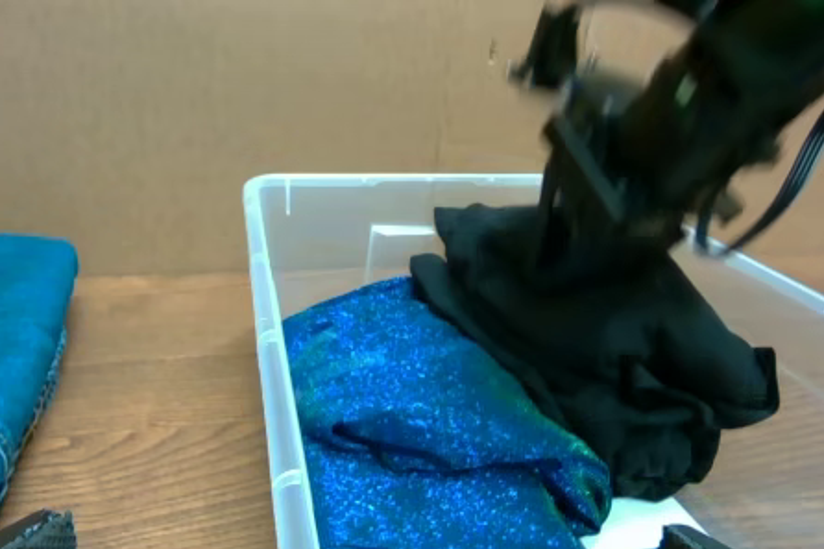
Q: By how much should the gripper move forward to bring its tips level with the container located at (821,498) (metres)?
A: 0.170 m.
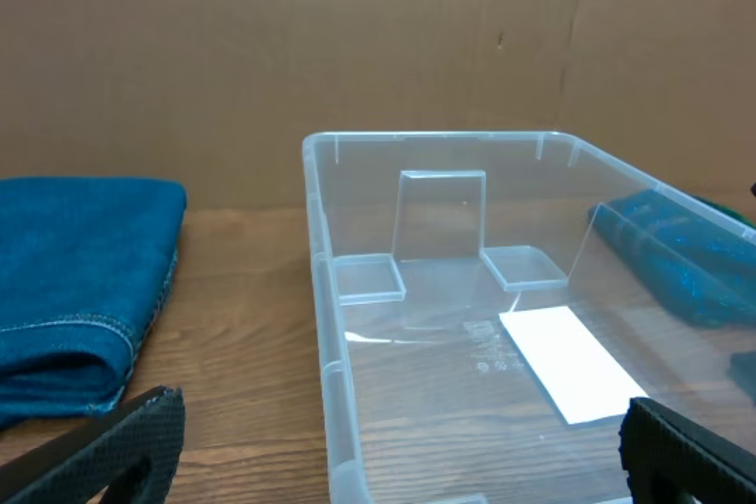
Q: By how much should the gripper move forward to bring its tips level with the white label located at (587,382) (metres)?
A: 0.194 m.
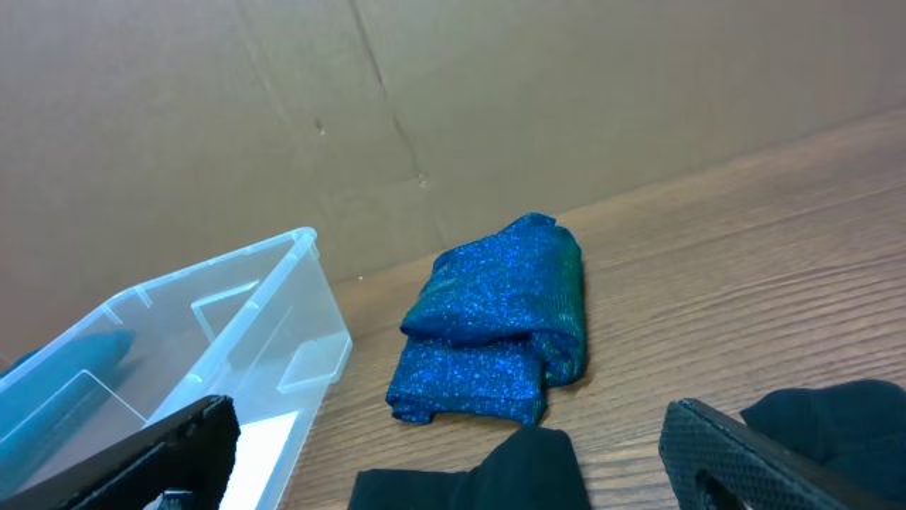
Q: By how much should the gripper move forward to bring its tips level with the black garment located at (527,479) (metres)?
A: 0.120 m.
